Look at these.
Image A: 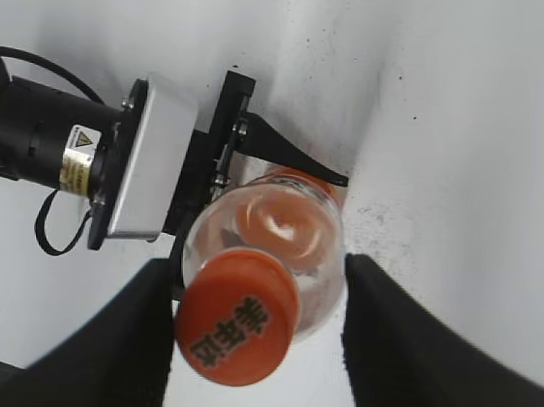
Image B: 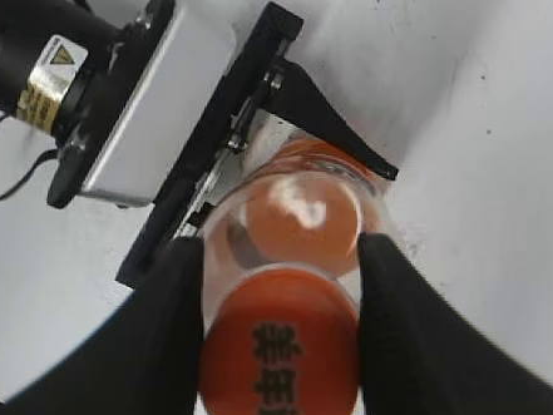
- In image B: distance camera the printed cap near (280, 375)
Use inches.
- 4.2 inches
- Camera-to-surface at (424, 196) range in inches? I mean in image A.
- 13.2 inches
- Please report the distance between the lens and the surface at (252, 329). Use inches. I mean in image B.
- 4.2 inches
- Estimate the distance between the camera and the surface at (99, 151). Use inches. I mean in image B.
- 7.9 inches
